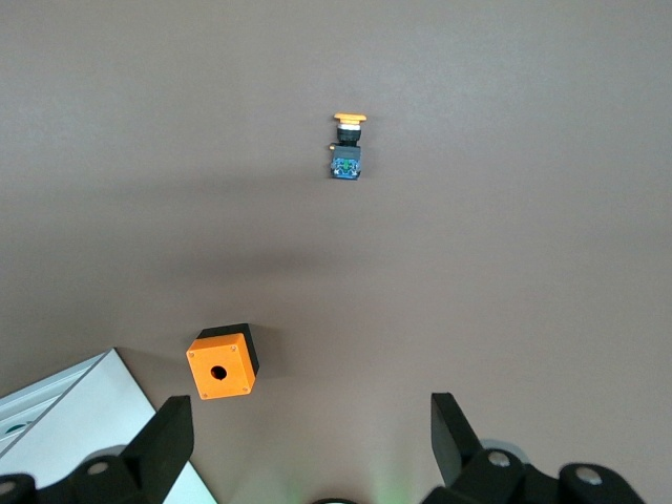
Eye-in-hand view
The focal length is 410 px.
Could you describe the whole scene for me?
A mostly bare grey surface holds an orange and black box with a round hole, and a small part with a yellow cap and blue base lies farther away. A white angular object pokes in at the lower left. Black gripper fingers reach in from the bottom edge on both sides.

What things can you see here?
An orange and black box with a round hole, a small part with a yellow cap and blue base, a white angular object, and black gripper parts on a grey surface.

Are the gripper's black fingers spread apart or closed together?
Spread apart

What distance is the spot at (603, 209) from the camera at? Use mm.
529

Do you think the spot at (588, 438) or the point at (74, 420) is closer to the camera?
point at (74, 420)

